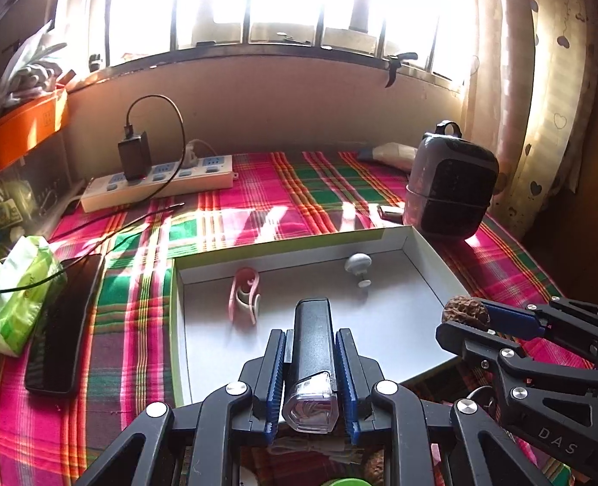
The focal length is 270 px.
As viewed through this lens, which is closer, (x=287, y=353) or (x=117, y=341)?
(x=287, y=353)

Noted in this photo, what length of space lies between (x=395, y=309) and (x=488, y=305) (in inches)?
3.99

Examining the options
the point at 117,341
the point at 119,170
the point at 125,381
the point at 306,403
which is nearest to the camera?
the point at 306,403

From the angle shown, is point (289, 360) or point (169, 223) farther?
point (169, 223)

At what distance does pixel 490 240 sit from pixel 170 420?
44.7 cm

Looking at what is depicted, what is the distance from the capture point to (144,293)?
219mm

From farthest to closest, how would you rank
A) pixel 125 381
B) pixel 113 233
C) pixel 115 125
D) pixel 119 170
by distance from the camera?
1. pixel 119 170
2. pixel 115 125
3. pixel 113 233
4. pixel 125 381

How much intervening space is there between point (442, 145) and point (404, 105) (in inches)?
14.49

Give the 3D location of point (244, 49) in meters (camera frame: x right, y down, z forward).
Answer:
(-0.106, -0.368, 0.397)

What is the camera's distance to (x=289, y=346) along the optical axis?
108 mm

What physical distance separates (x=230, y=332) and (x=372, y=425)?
0.513ft

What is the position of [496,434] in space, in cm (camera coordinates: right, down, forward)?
(5.4, 5.1, 4.3)

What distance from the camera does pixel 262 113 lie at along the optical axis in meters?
0.48

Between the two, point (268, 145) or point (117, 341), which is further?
point (268, 145)

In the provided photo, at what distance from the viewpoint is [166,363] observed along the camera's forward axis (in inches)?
6.73

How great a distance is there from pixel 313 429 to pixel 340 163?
1.536 ft

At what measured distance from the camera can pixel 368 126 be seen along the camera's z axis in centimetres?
54.6

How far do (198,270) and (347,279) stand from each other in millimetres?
139

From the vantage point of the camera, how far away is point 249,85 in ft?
1.45

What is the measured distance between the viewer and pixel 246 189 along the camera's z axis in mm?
379

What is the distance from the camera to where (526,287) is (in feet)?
0.86

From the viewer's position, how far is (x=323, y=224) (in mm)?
323

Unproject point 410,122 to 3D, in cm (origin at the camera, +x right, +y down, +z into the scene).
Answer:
(26.3, -29.8, 55.8)
